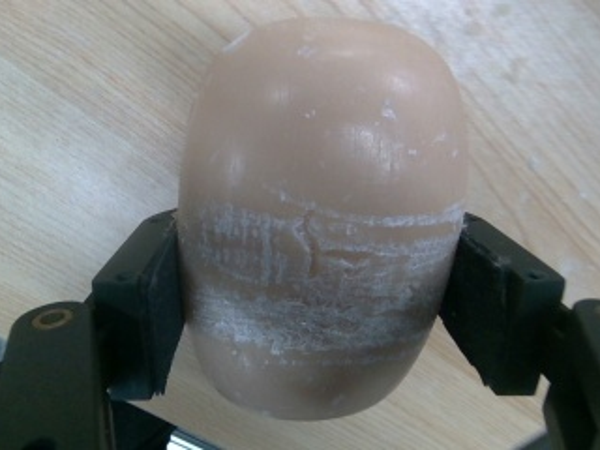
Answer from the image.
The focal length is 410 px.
How much larger is the depth of the counter @ (4, 141) than that of pixel (229, 237)? Use a full sentence.
The offset in depth of the counter @ (4, 141) relative to pixel (229, 237) is 3.2 cm.
How much distance separates the camera from pixel (98, 42)? Use a full sentence.
From the lens, pixel (98, 42) is about 9.4 cm away.
So which is further, pixel (32, 57) or pixel (199, 222)? Use a full sentence.
Of pixel (32, 57) and pixel (199, 222), the more remote from the camera is pixel (32, 57).
